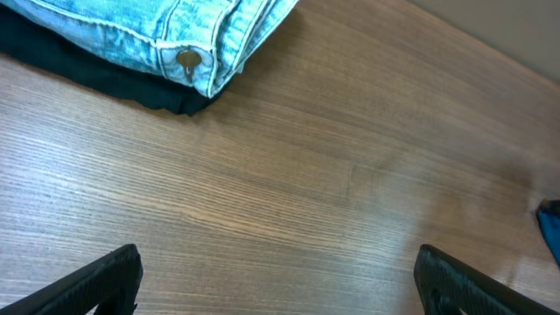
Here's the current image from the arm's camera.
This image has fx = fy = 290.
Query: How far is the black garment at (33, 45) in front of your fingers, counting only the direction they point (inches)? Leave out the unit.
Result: 6.2
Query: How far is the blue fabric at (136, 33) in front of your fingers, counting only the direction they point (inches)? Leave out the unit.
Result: 5.4
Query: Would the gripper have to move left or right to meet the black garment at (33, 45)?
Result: left
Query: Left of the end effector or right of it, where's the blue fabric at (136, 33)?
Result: left
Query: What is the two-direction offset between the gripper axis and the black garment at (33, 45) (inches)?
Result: 7.4 left, then 2.2 up
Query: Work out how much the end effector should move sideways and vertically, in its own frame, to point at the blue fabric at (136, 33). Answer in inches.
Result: 3.8 left, then 2.5 up
